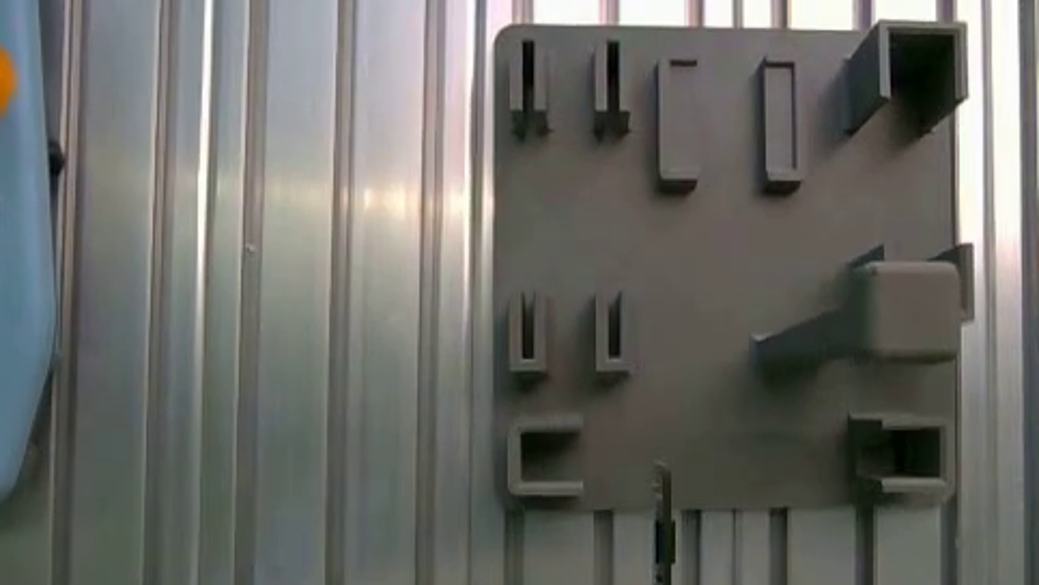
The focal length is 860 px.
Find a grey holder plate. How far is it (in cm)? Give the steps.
Position in the image: (732, 269)
Opposite edges: (729, 32), (732, 507)
Apparent size = √((732 − 729)² + (507 − 32)²) = 475 px
Actual size ≈ 21.3 cm
Depth = focal length × actual size / apparent size = 860 × 21.3 / 475 = 38.6 cm
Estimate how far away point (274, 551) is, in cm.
37.0
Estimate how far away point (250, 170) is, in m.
0.376
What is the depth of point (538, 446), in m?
0.357
